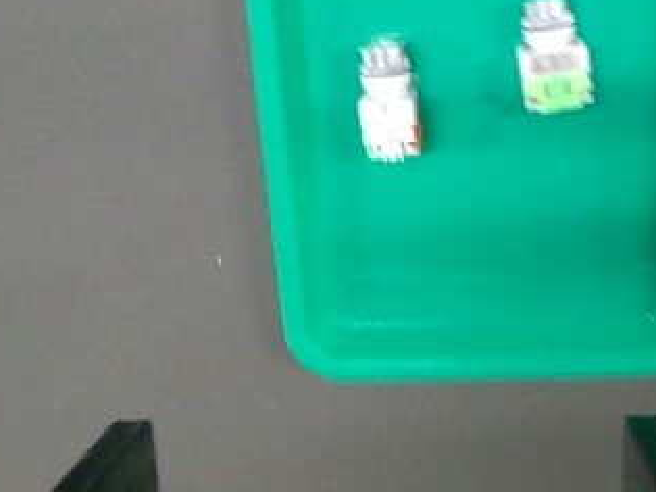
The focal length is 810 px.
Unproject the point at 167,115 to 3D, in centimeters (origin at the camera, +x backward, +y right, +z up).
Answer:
(-50.1, -9.6, 7.9)

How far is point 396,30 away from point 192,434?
31.5 cm

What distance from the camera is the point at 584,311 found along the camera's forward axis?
0.51 meters

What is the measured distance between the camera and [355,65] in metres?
0.47

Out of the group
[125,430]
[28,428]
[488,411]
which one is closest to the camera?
[125,430]

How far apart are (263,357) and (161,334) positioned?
2.72 inches

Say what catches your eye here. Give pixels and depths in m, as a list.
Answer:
- green tray (480, 263): 0.505 m
- green-topped white button (552, 57): 0.420 m

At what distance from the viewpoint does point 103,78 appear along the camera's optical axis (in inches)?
19.66

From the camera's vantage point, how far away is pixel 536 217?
0.49 metres

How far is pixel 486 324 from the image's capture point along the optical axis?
51.9 cm

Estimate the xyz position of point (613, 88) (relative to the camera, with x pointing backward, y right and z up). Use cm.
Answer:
(-44.8, 16.6, 9.1)

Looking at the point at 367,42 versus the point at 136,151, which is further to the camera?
the point at 136,151

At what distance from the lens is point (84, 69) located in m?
0.50

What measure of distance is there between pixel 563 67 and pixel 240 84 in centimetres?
19.0

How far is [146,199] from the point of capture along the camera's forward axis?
52.6 centimetres

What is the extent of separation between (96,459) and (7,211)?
438mm

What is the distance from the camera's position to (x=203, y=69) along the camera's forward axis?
0.49 metres

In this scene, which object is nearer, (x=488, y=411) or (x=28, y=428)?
(x=488, y=411)
